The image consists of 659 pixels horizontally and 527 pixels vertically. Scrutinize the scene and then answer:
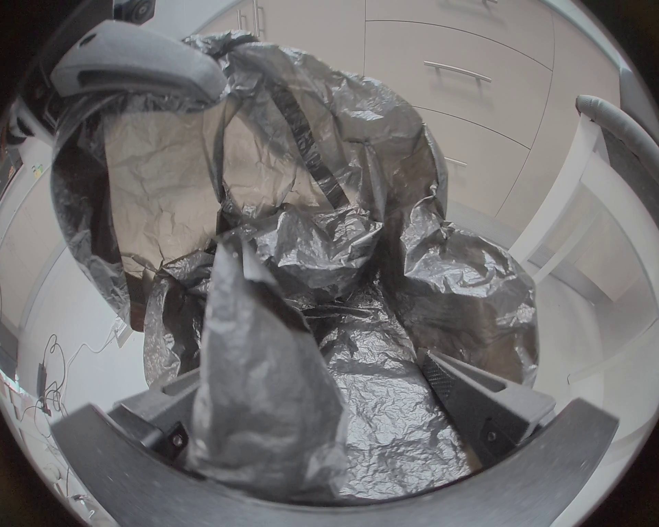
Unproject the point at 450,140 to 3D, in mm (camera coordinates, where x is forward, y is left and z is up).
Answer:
(342, -304, 314)

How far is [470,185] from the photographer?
0.390 metres

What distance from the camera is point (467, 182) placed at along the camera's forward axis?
0.390 metres

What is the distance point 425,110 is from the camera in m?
0.322

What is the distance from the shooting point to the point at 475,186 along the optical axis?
38.5cm

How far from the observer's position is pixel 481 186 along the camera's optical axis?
0.374 metres

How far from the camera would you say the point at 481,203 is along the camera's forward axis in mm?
406

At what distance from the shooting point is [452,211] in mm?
502

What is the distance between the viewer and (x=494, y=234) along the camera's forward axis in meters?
0.462

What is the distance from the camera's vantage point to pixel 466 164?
0.359 m
